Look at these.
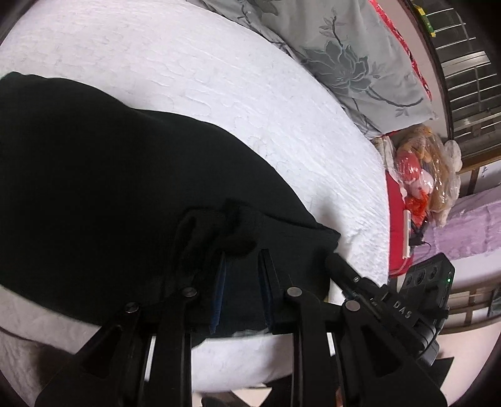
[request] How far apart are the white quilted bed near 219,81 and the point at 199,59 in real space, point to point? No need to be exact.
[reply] 4 centimeters
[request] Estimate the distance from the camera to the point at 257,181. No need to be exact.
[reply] 14 centimeters
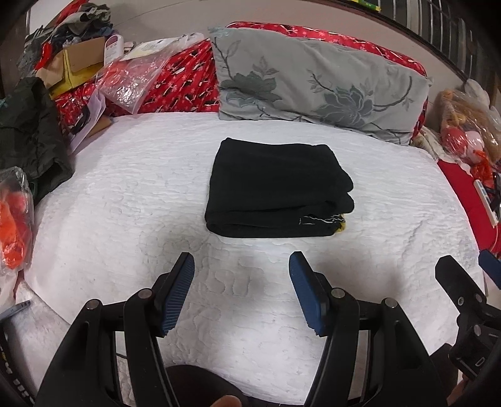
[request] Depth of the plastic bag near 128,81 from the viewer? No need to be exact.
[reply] 49 centimeters
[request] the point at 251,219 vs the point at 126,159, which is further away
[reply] the point at 126,159
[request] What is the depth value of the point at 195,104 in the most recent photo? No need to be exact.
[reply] 57 centimeters
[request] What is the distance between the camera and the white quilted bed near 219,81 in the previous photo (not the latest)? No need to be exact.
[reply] 17 centimeters
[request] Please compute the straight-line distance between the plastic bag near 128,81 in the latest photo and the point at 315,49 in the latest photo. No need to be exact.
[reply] 60 centimeters
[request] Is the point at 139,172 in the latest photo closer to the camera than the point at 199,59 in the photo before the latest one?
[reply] no
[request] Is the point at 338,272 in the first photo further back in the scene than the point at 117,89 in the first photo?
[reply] yes
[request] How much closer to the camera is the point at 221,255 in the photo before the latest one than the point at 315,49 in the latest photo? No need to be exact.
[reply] 23 centimeters
